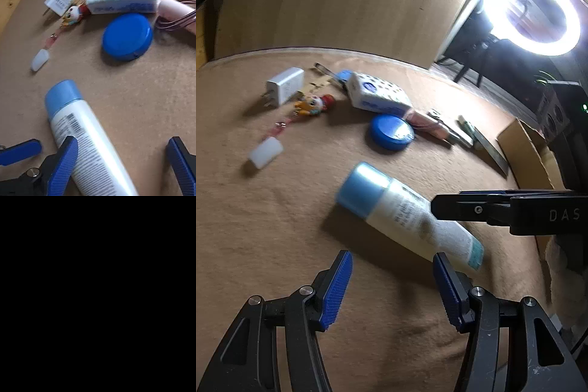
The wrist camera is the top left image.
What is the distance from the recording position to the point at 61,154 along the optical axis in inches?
3.79

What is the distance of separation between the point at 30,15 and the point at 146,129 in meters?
0.357

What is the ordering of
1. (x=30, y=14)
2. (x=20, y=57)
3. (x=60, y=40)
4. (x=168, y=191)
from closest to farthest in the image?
(x=168, y=191)
(x=60, y=40)
(x=20, y=57)
(x=30, y=14)

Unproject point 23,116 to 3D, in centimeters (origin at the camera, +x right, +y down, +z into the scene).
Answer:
(-11.3, 2.8, 24.0)

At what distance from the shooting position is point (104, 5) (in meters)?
0.157

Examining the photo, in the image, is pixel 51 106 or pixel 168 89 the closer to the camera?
pixel 168 89

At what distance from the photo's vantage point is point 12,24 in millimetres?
398

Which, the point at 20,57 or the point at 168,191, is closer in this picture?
the point at 168,191

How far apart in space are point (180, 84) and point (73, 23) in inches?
6.28

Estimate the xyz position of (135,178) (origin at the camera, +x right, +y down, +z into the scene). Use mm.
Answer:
(29, 66, 127)

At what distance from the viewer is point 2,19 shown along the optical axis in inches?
16.72

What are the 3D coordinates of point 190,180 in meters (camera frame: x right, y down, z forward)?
(0.043, 0.040, 0.066)

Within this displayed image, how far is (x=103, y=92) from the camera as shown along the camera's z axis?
16.5 centimetres

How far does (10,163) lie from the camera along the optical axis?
16.5 centimetres

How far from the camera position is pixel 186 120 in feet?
0.376

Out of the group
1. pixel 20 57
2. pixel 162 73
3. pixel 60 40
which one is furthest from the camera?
pixel 20 57

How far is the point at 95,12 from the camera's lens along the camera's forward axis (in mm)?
171

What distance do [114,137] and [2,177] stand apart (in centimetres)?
24.8

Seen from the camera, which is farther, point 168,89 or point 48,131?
point 48,131

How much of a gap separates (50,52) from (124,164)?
183 millimetres

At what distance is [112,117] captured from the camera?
0.152 m

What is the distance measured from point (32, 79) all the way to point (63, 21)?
0.319 feet

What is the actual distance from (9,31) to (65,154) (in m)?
0.426
